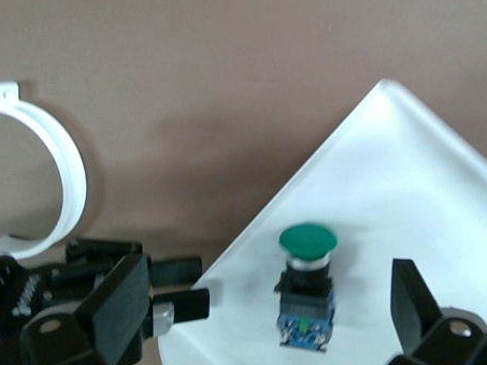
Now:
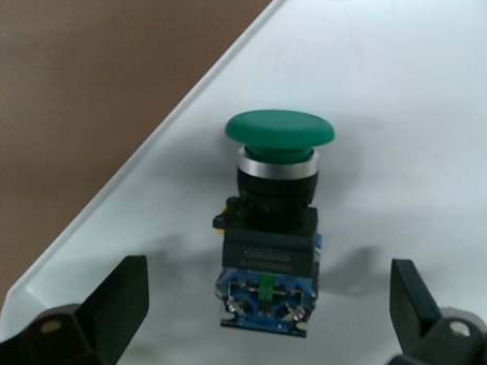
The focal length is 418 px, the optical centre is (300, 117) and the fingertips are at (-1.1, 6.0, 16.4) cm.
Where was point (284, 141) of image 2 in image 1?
[310, 248]
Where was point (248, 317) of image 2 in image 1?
[294, 341]
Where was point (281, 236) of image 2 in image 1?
[310, 298]
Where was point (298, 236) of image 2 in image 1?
[319, 298]
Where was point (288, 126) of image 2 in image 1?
[313, 240]
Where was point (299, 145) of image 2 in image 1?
[318, 251]
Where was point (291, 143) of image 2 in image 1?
[314, 250]
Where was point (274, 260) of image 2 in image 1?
[307, 311]
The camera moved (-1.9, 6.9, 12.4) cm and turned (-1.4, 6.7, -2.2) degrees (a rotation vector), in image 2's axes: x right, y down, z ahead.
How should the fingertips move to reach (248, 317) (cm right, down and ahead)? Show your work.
Match in image 1: (294, 341)
Lens distortion: small, but the point shifts too little to triangulate reliably
Depth ≈ 16.5 cm
Right of the camera = (x − centre x) × depth ÷ focal length = (248 − 300) × 16.5 ÷ 418 = -2.1 cm
Down from the camera = (y − centre y) × depth ÷ focal length = (317 − 117) × 16.5 ÷ 418 = 7.9 cm
Offset = (right, down, depth) − fingertips = (-2.1, 7.9, 16.5) − (-1.1, 6.0, 16.4) = (-1.0, 1.9, 0.1) cm
Would the fingertips close on that exact spot? no
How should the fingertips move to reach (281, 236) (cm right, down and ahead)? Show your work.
Match in image 1: (310, 298)
Lens distortion: small
Corrected for the turn = (310, 298) rotated by (1.4, -6.7, 2.2) degrees = (254, 286)
Parallax in y = 286 − 236 = 50 px
Pixels from centre = 286 − 117 = 169 px
Depth = (focal length × move down − pixels from centre × move ahead) ÷ parallax = (418 × 6.9 − 169 × 12.4) ÷ 50 = (2884.2 − 2095.6) ÷ 50 = 788.6 ÷ 50 = 15.8 cm
Right of the camera = (x − centre x) × depth ÷ focal length = (281 − 300) × 15.8 ÷ 418 = -0.7 cm
Down from the camera = (y − centre y) × depth ÷ focal length = (236 − 117) × 15.8 ÷ 418 = 4.5 cm
Offset = (right, down, depth) − fingertips = (-0.7, 4.5, 15.8) − (-1.1, 6.0, 16.4) = (0.4, -1.5, -0.6) cm
Would the fingertips close on that exact spot? maybe
